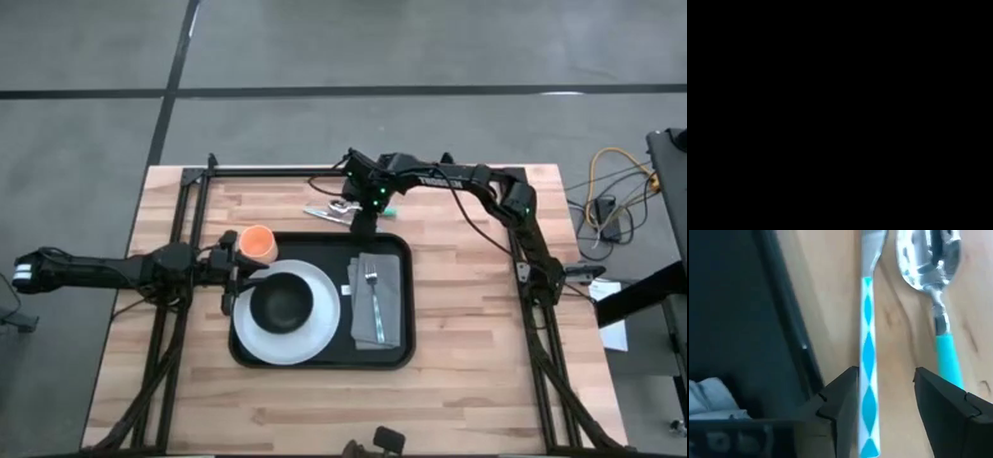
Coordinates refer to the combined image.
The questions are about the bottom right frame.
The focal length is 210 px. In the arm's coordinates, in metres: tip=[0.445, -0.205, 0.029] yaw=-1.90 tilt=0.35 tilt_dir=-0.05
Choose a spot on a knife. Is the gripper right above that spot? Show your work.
Knife: pixel (867, 337)
Where the gripper would land: (890, 370)
Error right in the image ~ -0.016 m
Error up in the image ~ 0.022 m
Image right, in the arm's axes = (cos(yaw), sin(yaw)) = (cos(-1.90), sin(-1.90)) = (-0.323, -0.946)
Image up, in the arm's axes = (-sin(yaw), cos(yaw)) = (0.946, -0.323)
Move = error right * image right + error up * image up = -0.016 * (-0.323, -0.946) + 0.022 * (0.946, -0.323) = (0.026, 0.008) m
New position = tip + move = (0.445, -0.205) + (0.026, 0.008) = (0.471, -0.197) m
Distance to move = sqrt(0.026**2 + 0.008**2) = 0.027 m
Lined up (within 0.02 m)? 0.027 >= 0.02, so no
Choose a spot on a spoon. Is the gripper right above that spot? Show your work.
Spoon: pixel (938, 287)
Where the gripper would land: (890, 370)
Error right in the image ~ 0.031 m
Error up in the image ~ 0.055 m
Image right, in the arm's axes = (cos(yaw), sin(yaw)) = (cos(-1.90), sin(-1.90)) = (-0.323, -0.946)
Image up, in the arm's axes = (-sin(yaw), cos(yaw)) = (0.946, -0.323)
Move = error right * image right + error up * image up = 0.031 * (-0.323, -0.946) + 0.055 * (0.946, -0.323) = (0.042, -0.047) m
New position = tip + move = (0.445, -0.205) + (0.042, -0.047) = (0.487, -0.252) m
Distance to move = sqrt(0.042**2 + (-0.047)**2) = 0.063 m
Lined up (within 0.02 m)? 0.063 >= 0.02, so no
